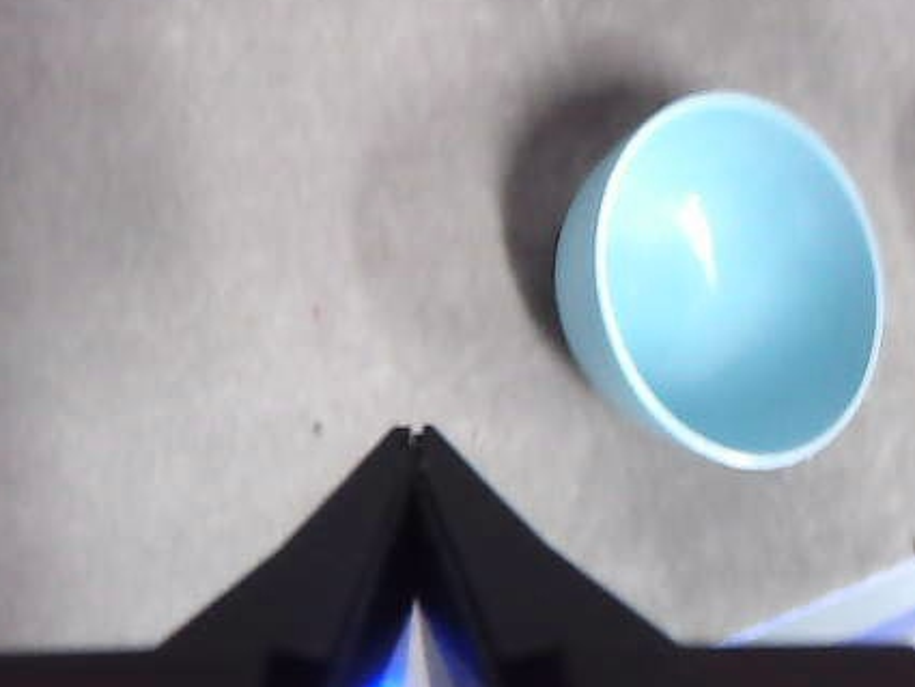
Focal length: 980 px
Should the end effector go left or right so it's aligned with the bowl seen at (726, 278)? Answer in JSON. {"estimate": "right"}
how far do I still have to push forward to be even with the bowl seen at (726, 278)
Give it in mm. Answer in JSON. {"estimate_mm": 243}
